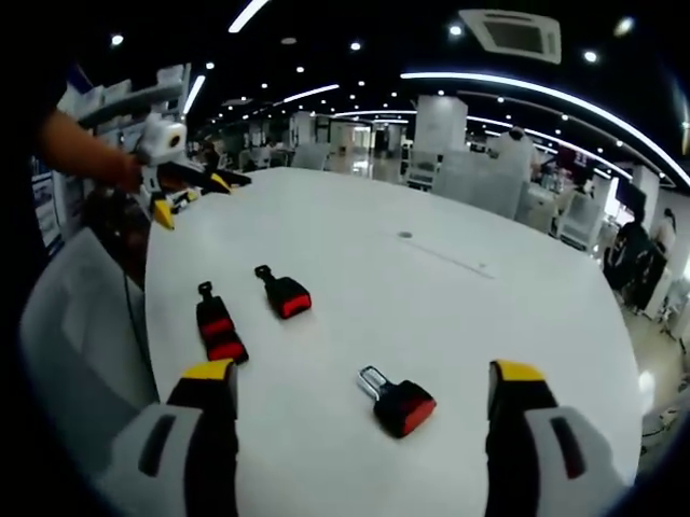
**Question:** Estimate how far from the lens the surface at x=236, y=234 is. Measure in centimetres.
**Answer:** roughly 56.2 centimetres

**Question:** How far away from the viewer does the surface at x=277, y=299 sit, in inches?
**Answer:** roughly 12.1 inches

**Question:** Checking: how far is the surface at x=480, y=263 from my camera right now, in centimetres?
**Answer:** roughly 48.3 centimetres

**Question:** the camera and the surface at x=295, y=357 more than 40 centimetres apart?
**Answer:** no

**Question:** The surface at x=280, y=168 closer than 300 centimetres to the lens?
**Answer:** yes

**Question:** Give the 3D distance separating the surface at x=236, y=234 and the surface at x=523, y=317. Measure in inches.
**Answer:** roughly 27.5 inches

